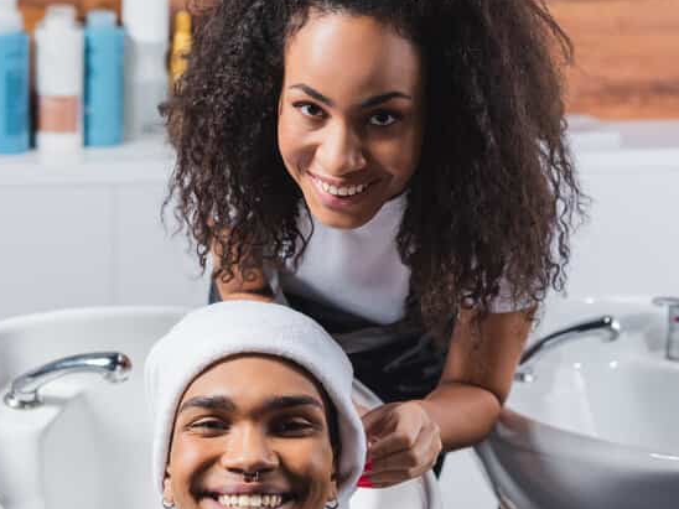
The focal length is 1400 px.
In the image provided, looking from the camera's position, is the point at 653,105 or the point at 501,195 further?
the point at 653,105

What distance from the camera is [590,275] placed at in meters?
2.62

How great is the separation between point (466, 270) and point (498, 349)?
11 cm

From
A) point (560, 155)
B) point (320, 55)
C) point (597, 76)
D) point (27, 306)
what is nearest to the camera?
point (320, 55)

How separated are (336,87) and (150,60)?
133 centimetres

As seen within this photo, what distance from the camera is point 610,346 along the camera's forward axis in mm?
1756

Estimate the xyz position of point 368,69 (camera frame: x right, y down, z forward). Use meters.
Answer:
(0.02, -0.15, 1.16)

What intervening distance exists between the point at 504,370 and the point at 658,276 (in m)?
1.32

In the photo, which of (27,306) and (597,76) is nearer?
(27,306)

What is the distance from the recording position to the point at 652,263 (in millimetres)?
2661

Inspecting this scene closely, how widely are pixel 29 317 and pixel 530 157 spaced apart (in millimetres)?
600

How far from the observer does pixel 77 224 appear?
2315mm

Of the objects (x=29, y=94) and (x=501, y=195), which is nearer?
(x=501, y=195)

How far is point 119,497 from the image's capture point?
1517 millimetres

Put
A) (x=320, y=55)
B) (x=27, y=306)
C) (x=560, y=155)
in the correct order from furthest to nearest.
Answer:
(x=27, y=306) > (x=560, y=155) > (x=320, y=55)

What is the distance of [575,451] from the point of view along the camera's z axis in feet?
4.43

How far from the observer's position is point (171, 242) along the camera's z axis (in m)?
2.37

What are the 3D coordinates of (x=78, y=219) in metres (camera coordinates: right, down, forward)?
(-0.43, -0.06, 2.32)

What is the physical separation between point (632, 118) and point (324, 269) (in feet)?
5.25

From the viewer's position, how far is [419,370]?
156cm

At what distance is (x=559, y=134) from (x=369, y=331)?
307 mm

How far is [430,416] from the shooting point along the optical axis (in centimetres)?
133

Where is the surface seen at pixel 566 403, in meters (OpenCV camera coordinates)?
(0.28, 0.18, 1.72)
